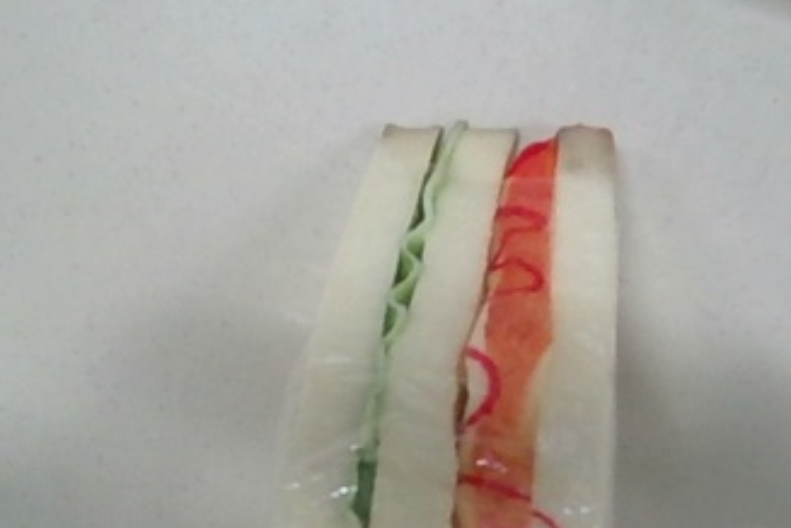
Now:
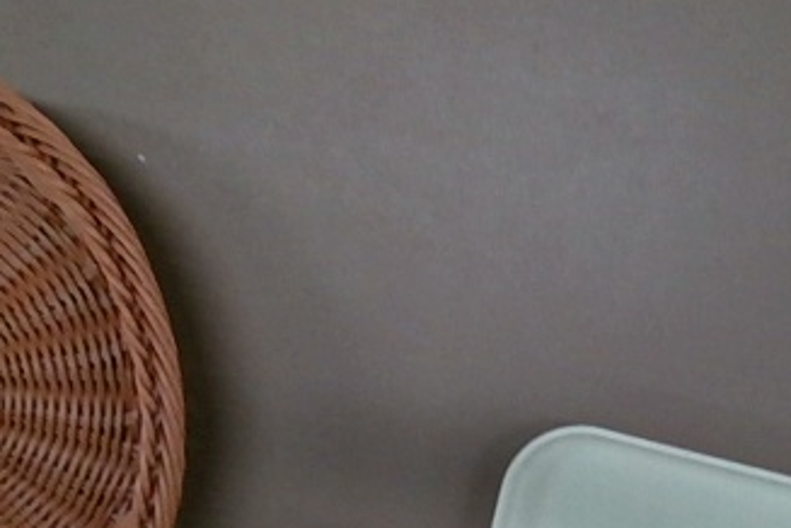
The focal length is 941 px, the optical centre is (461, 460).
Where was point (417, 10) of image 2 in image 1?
out of view
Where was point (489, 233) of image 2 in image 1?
out of view
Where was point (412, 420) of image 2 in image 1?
out of view
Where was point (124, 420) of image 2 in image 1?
out of view
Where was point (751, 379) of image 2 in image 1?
out of view
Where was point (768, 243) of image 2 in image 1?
out of view
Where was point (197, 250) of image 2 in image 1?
out of view
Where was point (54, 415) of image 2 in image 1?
out of view
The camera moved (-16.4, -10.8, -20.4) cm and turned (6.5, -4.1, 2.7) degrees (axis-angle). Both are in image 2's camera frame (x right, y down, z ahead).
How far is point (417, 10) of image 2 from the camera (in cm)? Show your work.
Same point in image 1: out of view, so can't triangulate
Depth by eye ≈ 38.0 cm
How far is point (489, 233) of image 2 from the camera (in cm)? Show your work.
Same point in image 1: out of view, so can't triangulate
Depth by eye ≈ 39.2 cm
